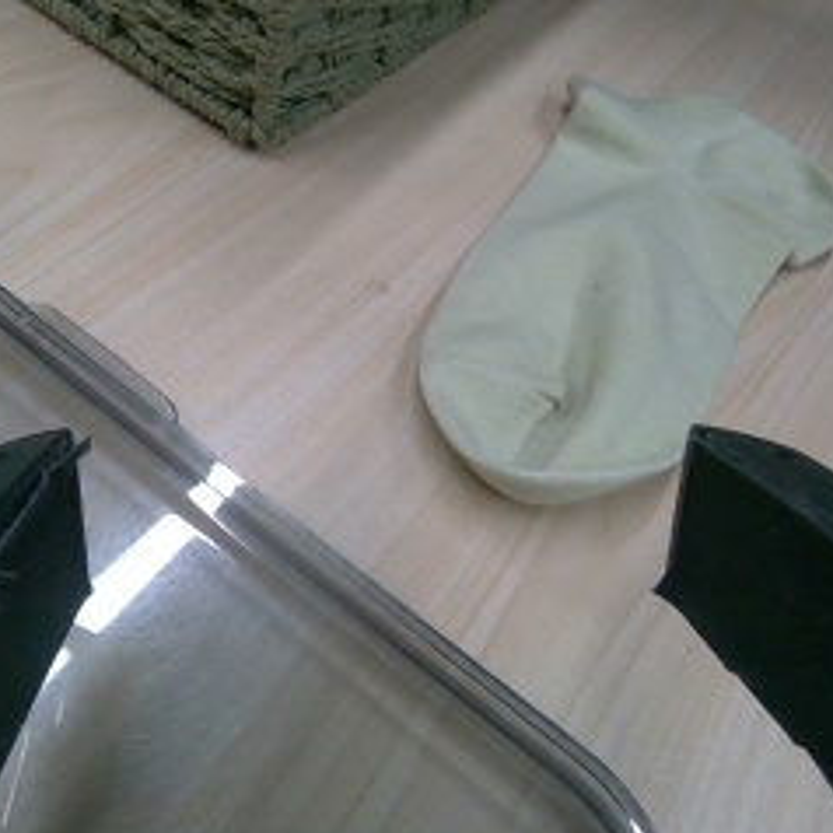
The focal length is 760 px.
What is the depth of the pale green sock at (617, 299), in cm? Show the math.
True size ≈ 7.4 cm
Edges: (494, 217), (724, 370)
Apparent size = sqrt((724 - 494)^2 + (370 - 217)^2) = 276 px
Depth = focal length * true size / apparent size = 760 * 7.4 / 276 = 20.4 cm
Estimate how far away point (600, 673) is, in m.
0.148
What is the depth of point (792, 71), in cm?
30.3
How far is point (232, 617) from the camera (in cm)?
13.9
